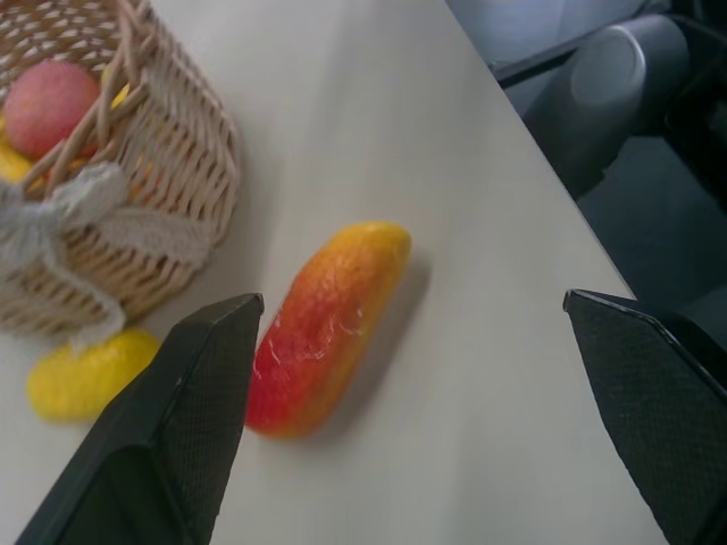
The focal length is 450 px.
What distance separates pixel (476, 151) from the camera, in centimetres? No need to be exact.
Approx. 24 centimetres
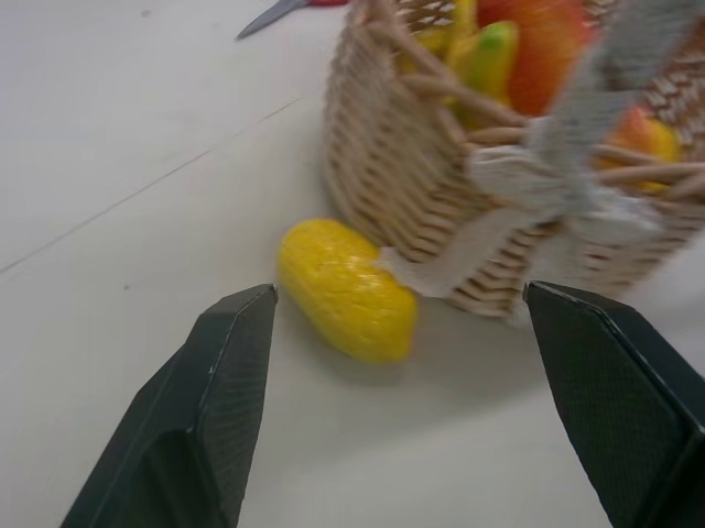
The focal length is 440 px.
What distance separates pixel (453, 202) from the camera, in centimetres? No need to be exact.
Approx. 17 centimetres
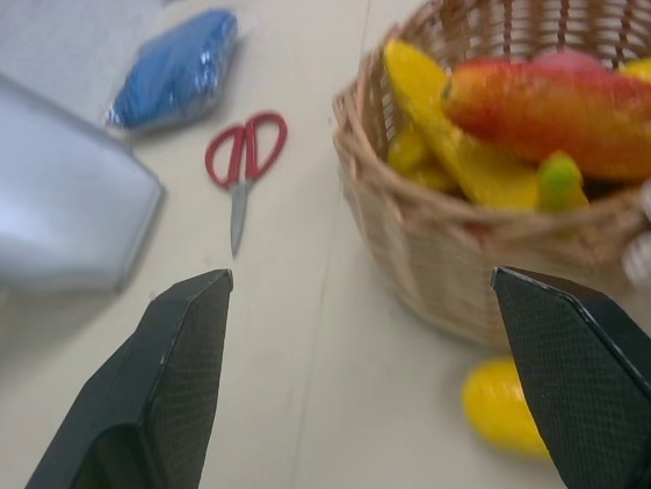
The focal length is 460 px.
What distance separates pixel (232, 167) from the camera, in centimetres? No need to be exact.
Approx. 42 centimetres
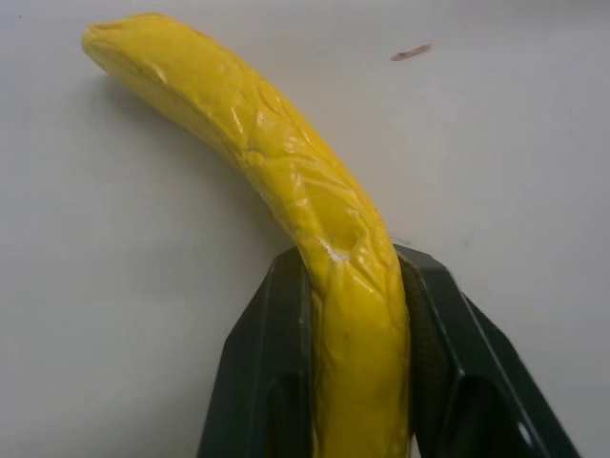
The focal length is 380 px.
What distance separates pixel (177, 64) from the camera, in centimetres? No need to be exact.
Approx. 9 centimetres
